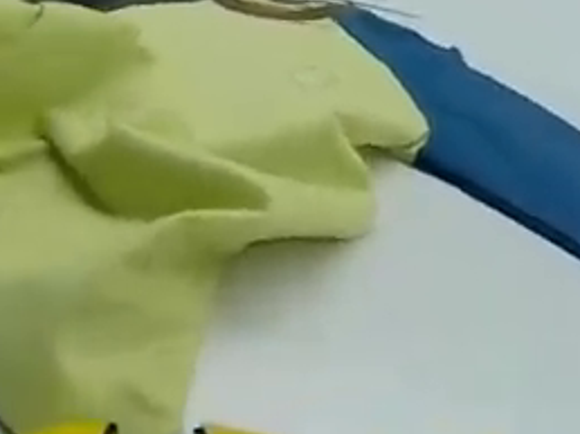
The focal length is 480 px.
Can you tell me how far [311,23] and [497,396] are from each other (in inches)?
11.48

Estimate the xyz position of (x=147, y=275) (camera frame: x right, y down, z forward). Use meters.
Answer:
(-0.041, 0.017, 0.131)

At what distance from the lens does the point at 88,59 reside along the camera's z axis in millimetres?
205

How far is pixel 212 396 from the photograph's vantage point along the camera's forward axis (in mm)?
129

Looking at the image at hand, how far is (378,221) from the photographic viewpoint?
0.192 meters

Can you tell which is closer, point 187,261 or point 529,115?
point 187,261

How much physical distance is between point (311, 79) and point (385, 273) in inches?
5.45

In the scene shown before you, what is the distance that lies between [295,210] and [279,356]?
47 millimetres

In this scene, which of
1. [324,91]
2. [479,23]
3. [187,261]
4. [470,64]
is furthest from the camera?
[479,23]

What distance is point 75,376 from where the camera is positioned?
0.110m

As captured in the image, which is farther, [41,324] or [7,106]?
[7,106]

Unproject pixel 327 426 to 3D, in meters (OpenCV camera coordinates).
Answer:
(0.014, 0.059, 0.126)

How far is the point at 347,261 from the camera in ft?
0.569

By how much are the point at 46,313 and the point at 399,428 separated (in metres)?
0.106

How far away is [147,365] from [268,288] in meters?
0.051

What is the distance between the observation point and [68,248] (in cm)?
15.4

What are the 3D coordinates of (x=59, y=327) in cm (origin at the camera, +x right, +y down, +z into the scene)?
(-6.1, 3.1, 11.5)

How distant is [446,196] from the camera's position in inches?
8.23

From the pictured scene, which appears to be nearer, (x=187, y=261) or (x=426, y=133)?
(x=187, y=261)

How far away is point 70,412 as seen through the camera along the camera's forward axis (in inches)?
4.18

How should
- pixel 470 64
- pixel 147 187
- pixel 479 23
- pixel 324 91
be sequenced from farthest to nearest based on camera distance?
pixel 479 23, pixel 470 64, pixel 324 91, pixel 147 187

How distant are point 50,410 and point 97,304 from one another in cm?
3.3

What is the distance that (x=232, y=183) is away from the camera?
6.06 inches
